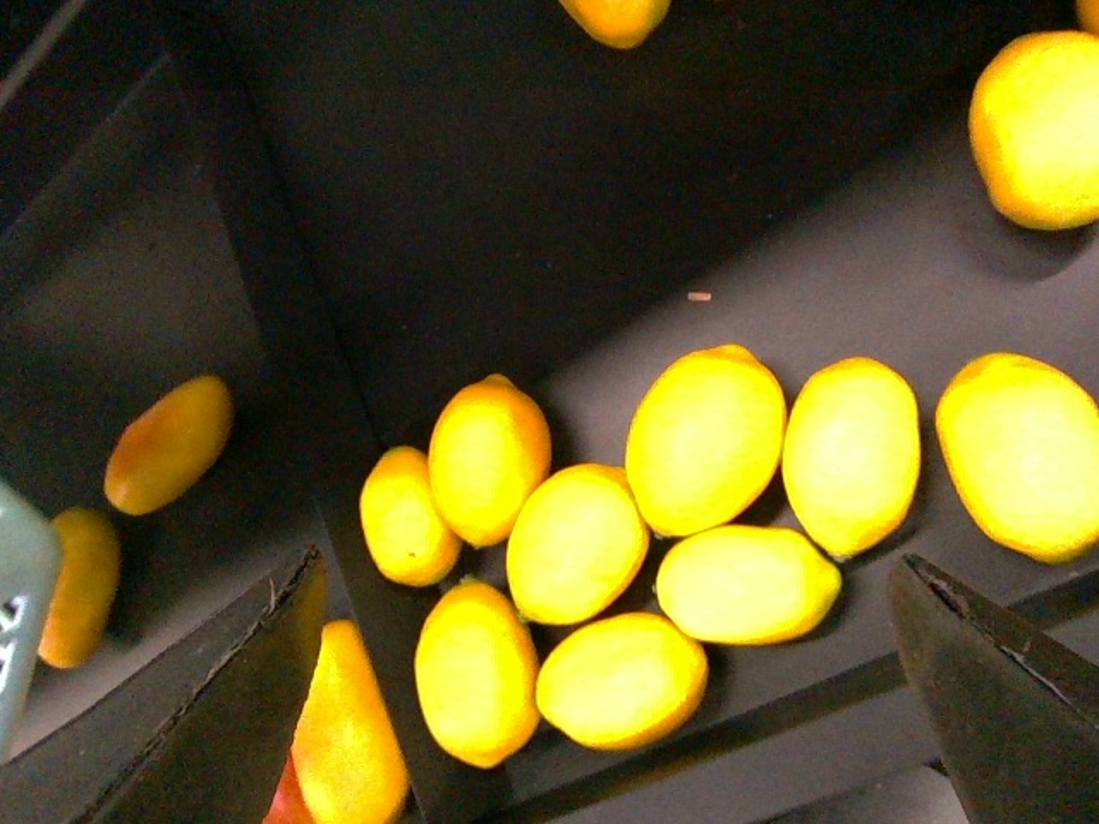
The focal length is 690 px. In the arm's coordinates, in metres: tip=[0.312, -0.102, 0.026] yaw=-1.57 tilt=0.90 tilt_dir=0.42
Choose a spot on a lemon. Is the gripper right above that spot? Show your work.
Lemon: at (704, 445)
Where the gripper would land: (788, 597)
Gap right in the image ≈ -0.025 m
Gap up in the image ≈ 0.058 m
Image right, in the arm's axes = (cos(yaw), sin(yaw)) = (cos(-1.57), sin(-1.57)) = (0.001, -1.000)
Image up, in the arm's axes = (-sin(yaw), cos(yaw)) = (1.000, 0.001)
Move = gap right × image right + gap up × image up = -0.025 × (0.001, -1.000) + 0.058 × (1.000, 0.001) = (0.058, 0.025) m
Target = tip + move = (0.312, -0.102) + (0.058, 0.025) = (0.370, -0.077) m
Length of the move = √(0.058² + 0.025²) = 0.063 m
Lined up (within 0.02 m)? 0.063 ≥ 0.02, so no
